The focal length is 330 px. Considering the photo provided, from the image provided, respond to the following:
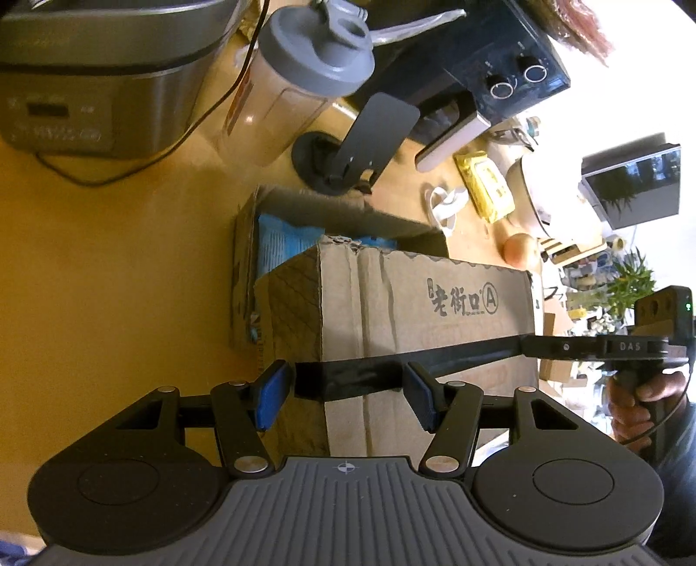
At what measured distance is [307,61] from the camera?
0.496ft

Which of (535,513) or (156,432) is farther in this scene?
(156,432)

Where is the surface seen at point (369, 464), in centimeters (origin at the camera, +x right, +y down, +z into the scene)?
(0.5, 3.5, 6.2)

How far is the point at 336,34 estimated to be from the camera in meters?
0.132

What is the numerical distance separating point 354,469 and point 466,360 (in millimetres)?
147

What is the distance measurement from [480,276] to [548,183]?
0.434 meters

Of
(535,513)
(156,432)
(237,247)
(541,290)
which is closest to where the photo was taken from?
(535,513)

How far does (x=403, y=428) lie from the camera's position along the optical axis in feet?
0.479

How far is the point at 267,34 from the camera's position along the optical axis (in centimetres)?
14.3

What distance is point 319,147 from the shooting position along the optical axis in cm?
32.3

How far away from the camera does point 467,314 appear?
193mm

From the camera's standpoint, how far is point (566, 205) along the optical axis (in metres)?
0.472

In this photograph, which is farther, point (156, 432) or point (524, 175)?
point (524, 175)

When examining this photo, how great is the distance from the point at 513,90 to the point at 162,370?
0.451 m

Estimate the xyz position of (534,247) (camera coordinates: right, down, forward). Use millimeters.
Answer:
(335, -97, 494)

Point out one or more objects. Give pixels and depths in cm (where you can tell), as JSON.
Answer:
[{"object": "shaker bottle", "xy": [296, 87], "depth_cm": 17.4}, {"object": "closed cardboard box", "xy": [418, 314], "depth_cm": 16.3}, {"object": "steel cooker", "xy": [87, 87]}]

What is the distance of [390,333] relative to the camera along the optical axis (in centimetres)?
15.0

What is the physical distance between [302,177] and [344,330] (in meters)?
0.231
